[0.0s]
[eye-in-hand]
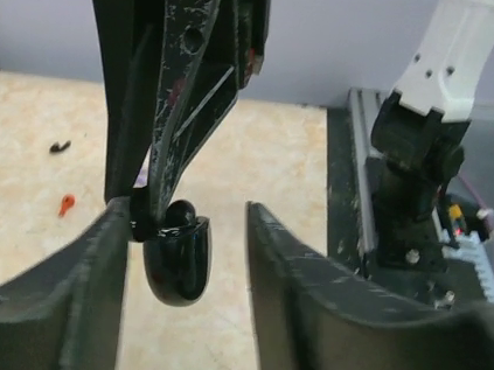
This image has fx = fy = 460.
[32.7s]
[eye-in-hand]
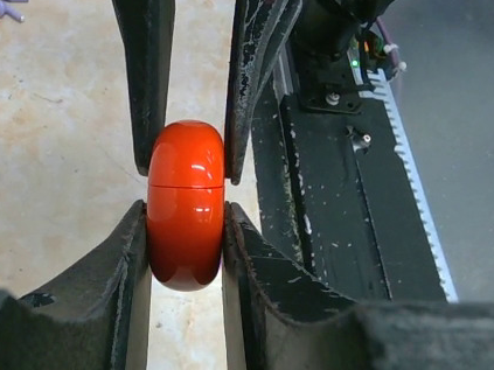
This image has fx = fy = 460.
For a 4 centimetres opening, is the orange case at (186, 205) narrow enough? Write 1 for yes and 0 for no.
1

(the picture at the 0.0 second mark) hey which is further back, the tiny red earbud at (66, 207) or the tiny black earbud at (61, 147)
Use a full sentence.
Given the tiny red earbud at (66, 207) and the tiny black earbud at (61, 147), the farther one from the lens is the tiny black earbud.

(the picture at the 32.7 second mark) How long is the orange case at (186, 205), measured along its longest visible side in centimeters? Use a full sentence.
The span of the orange case at (186, 205) along its longest direction is 5 centimetres.

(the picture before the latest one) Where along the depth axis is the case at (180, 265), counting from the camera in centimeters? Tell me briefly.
The case at (180, 265) sits 18 centimetres from the camera.

